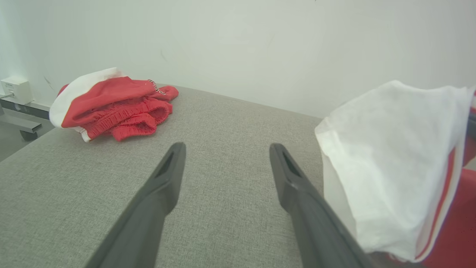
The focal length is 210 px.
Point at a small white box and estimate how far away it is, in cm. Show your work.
Location: (15, 84)
Edges: (13, 76), (20, 104)
Apparent size = √((20 − 13)² + (104 − 76)²) = 29 px
True size ≈ 10.6 cm
Depth = focal length × true size ÷ apparent size = 210 × 10.6 ÷ 29 = 76.8 cm
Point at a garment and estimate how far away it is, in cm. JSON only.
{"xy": [113, 105], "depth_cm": 28.2}
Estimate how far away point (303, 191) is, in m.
0.078
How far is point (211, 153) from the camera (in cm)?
29.1
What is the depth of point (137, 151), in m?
0.279
